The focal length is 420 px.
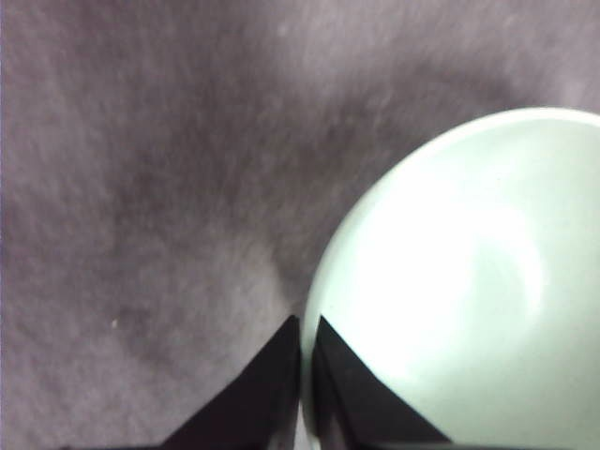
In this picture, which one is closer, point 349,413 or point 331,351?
point 349,413

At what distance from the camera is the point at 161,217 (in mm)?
154

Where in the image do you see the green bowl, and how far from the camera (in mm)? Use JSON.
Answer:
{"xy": [468, 299], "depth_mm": 168}

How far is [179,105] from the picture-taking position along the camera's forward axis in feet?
0.501

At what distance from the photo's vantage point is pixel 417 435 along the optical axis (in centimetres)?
6.8

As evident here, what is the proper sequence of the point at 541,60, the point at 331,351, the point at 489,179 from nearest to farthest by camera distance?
the point at 331,351, the point at 489,179, the point at 541,60

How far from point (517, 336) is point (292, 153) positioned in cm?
11.2

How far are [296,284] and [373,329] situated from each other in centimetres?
3.3

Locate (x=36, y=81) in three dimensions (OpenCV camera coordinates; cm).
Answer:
(-9.1, -4.9, 14.4)

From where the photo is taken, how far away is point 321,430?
4.04 inches

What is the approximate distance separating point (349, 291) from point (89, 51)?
0.121m

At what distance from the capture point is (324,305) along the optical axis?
0.373 feet

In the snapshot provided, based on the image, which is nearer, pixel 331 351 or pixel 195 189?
pixel 331 351

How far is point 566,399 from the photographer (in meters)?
0.156

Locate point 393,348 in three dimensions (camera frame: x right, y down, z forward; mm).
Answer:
(32, 46, 159)

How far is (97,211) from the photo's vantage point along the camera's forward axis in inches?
5.90

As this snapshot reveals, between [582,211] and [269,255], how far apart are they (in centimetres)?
11.3

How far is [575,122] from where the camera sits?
0.391 ft
